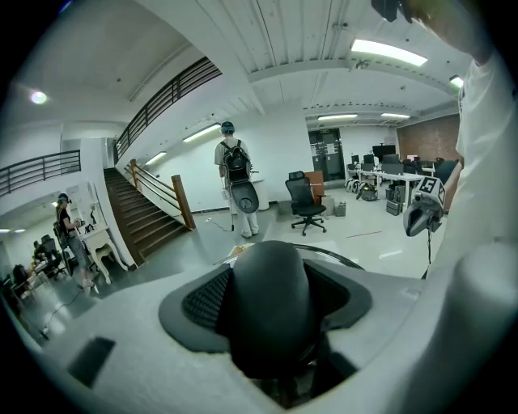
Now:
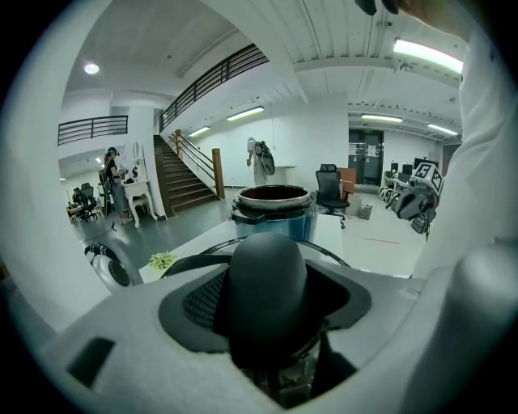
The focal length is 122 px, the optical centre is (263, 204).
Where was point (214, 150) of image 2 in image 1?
[173, 178]
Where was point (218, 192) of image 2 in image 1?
[187, 223]
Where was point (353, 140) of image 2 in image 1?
[312, 141]
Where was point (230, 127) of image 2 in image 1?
[187, 149]
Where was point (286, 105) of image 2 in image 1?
[243, 118]
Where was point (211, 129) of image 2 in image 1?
[168, 154]
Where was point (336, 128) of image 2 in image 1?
[295, 134]
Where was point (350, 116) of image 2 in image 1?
[307, 120]
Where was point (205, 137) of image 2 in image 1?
[163, 164]
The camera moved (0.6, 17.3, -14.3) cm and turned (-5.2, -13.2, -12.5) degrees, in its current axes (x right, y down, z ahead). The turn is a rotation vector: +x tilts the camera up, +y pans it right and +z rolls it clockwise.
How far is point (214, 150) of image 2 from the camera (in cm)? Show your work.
In image 1: (173, 178)
Lens distortion: too large to triangulate
Estimated depth ≈ 275.9 cm
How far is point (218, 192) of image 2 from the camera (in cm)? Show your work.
In image 1: (187, 223)
Lens distortion: too large to triangulate
Estimated depth ≈ 309.2 cm
